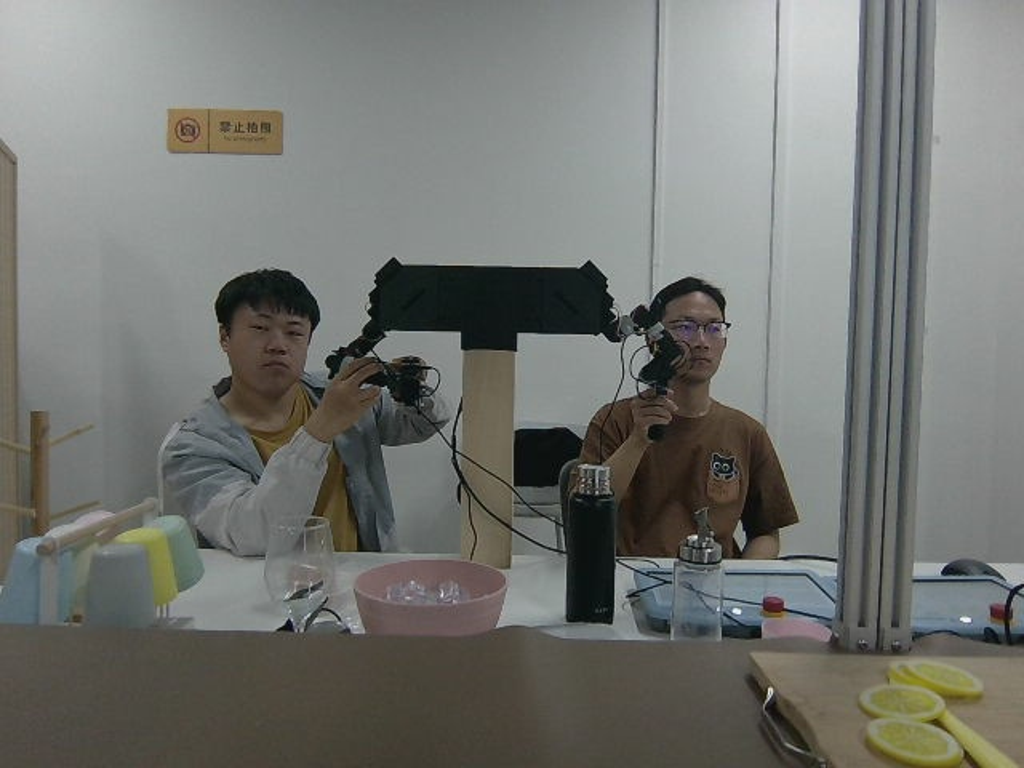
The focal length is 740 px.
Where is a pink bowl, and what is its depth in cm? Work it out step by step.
Pixel: (386, 616)
Edge pixels: (356, 597), (504, 597)
Size in the image = 504 - 356 = 148 px
Real size ≈ 17.6 cm
Depth = focal length * real size / size in the image = 740 * 17.6 / 148 = 88.0 cm
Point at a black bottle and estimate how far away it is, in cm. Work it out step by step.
Pixel: (592, 503)
Edge pixels: (567, 544), (615, 544)
Size in the image = 615 - 567 = 48 px
Real size ≈ 6.8 cm
Depth = focal length * real size / size in the image = 740 * 6.8 / 48 = 104.8 cm
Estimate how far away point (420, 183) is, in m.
2.53
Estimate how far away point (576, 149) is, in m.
2.56
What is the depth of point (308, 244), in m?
2.53
